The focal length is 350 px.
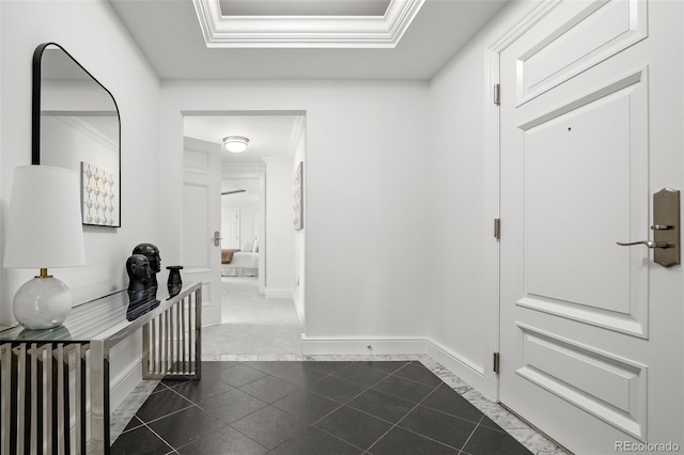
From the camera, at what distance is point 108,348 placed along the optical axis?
3.75 ft

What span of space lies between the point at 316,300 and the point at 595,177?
83.6 inches

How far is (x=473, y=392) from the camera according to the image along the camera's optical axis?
7.36 ft

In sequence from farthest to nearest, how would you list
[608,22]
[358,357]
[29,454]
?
1. [358,357]
2. [608,22]
3. [29,454]

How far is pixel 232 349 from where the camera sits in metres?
3.08

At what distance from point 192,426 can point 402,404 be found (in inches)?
45.7

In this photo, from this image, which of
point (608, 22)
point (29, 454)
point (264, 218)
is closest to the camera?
point (29, 454)

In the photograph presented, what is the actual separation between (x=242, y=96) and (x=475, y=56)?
1.84 meters

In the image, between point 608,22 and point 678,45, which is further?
point 608,22

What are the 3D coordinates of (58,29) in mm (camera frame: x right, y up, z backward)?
(-1246, 870, -1538)

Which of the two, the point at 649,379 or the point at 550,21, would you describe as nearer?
the point at 649,379

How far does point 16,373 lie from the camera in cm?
110

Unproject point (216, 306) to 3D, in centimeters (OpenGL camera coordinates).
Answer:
(-142, -89, -395)

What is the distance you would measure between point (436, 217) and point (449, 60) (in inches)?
48.0

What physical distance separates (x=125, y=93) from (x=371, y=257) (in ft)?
6.94

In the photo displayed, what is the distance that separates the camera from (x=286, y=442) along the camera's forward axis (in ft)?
5.53

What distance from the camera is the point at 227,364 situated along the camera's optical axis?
2.70 meters

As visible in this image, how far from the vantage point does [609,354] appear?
1.42m

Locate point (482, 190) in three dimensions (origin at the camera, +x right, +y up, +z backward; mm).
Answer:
(907, 238, -2262)

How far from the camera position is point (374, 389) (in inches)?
89.9

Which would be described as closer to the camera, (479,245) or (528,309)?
(528,309)

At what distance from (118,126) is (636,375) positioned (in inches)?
110

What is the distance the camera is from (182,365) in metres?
2.60
